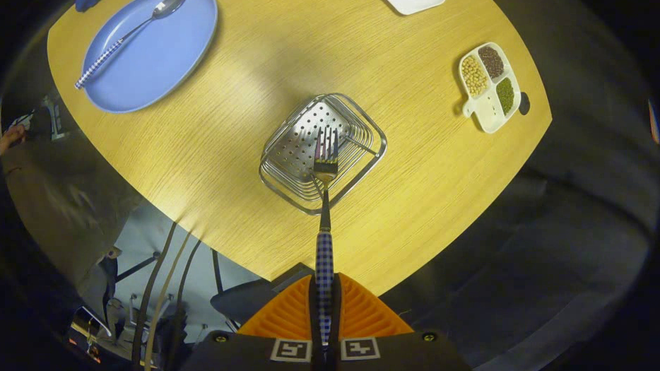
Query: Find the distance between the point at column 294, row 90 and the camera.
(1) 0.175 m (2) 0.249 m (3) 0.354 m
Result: (2) 0.249 m
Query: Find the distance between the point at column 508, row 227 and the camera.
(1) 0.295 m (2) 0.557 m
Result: (2) 0.557 m
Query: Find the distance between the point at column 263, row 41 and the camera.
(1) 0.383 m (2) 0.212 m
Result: (2) 0.212 m
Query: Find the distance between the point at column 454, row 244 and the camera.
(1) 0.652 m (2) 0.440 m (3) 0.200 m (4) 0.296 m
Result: (1) 0.652 m
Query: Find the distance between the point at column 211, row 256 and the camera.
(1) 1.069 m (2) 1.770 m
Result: (1) 1.069 m
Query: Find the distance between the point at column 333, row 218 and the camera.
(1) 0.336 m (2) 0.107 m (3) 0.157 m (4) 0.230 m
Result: (1) 0.336 m
